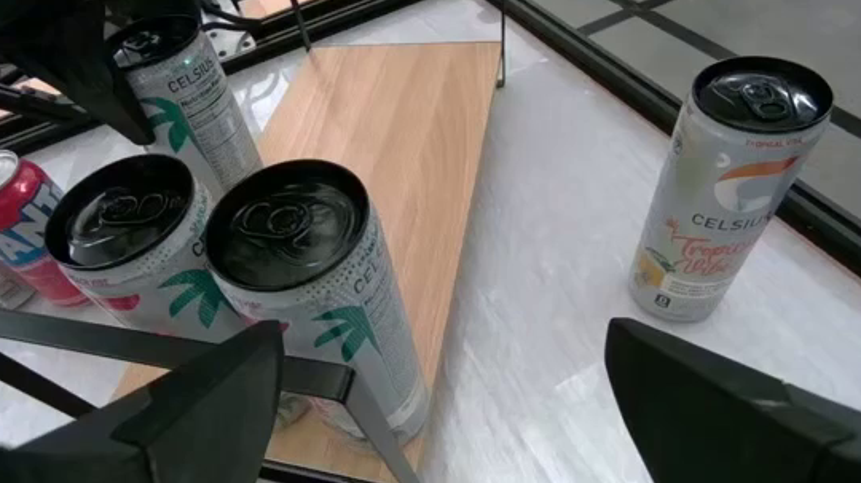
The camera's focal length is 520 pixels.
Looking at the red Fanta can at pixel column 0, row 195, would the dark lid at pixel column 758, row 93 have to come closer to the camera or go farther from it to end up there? farther
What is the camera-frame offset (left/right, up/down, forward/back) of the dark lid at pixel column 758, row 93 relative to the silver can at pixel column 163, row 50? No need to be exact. 0.27 metres to the right; 0.02 metres down; 0.01 metres back
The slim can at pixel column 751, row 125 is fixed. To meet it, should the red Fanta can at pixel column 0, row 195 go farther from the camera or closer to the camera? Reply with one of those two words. closer
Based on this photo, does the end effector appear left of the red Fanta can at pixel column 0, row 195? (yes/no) no
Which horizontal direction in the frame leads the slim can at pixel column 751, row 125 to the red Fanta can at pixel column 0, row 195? left
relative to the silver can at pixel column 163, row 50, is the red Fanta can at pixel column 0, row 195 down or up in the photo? down
